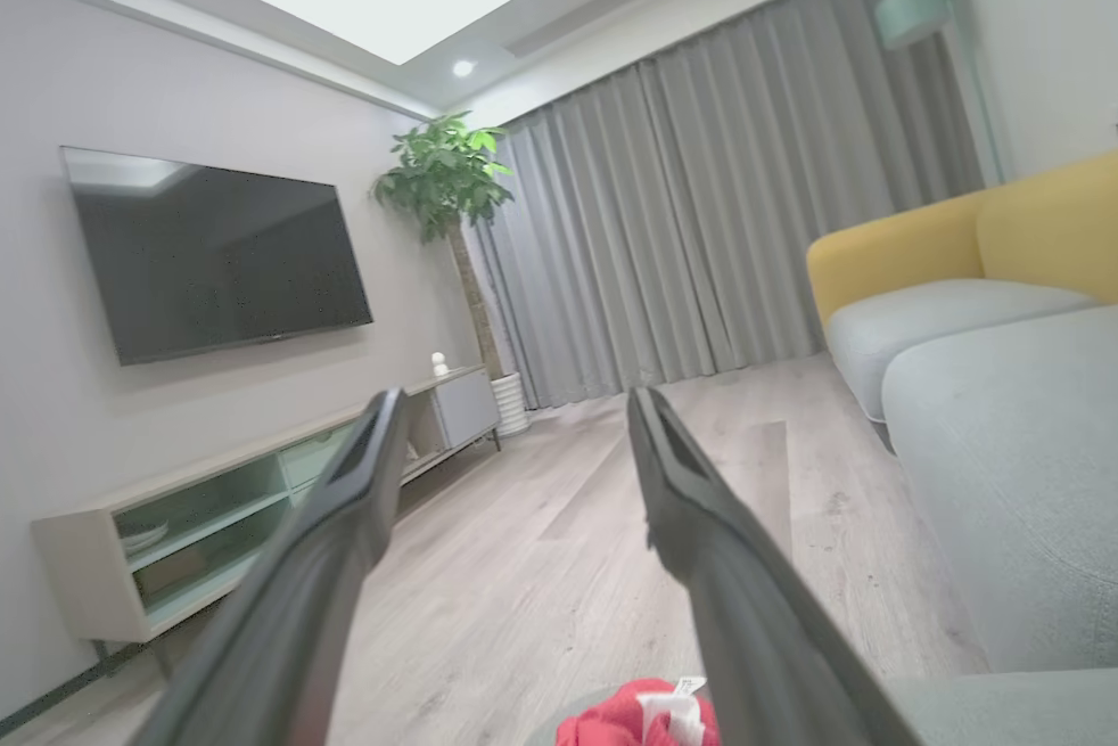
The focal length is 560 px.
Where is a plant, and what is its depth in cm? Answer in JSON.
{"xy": [447, 171], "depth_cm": 308.4}
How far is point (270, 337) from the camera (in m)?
2.228
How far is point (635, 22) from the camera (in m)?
3.370
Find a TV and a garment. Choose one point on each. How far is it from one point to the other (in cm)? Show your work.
TV: pixel (213, 252), depth ≈ 207.8 cm
Garment: pixel (634, 718), depth ≈ 27.7 cm
Offset in the image plane ≈ 133.5 cm
Depth offset = 207.8 - 27.7 = 180.1 cm
Total distance = sqrt(offset in the image plane^2 + depth offset^2) = sqrt(133.5^2 + 180.1^2) = 224.2 cm
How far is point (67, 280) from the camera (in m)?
1.714
